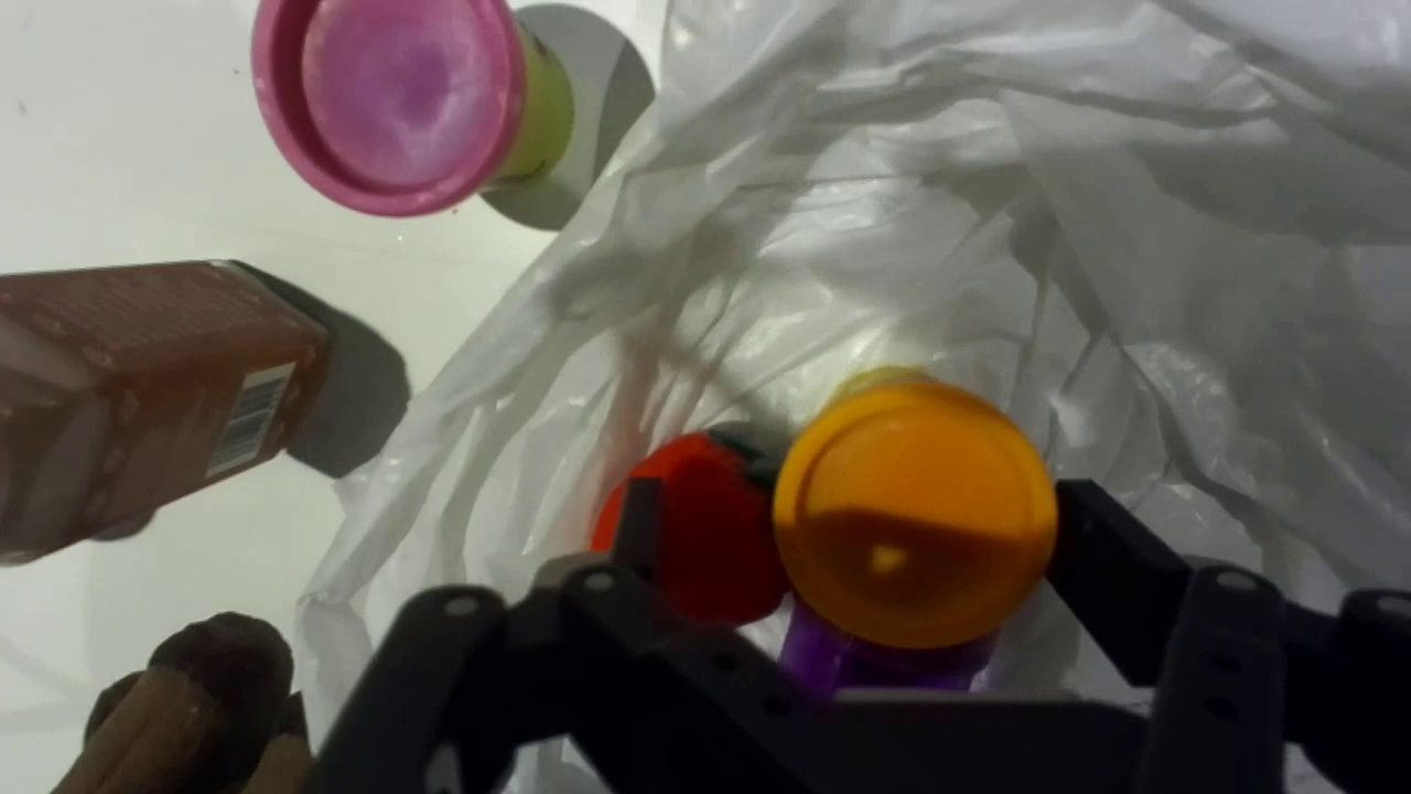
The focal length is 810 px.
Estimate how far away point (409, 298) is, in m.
0.21
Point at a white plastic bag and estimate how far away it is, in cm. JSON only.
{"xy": [1055, 200], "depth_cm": 16.6}
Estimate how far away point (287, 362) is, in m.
0.20
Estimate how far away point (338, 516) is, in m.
0.23
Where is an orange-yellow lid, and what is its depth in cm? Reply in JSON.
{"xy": [913, 497], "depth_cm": 15.2}
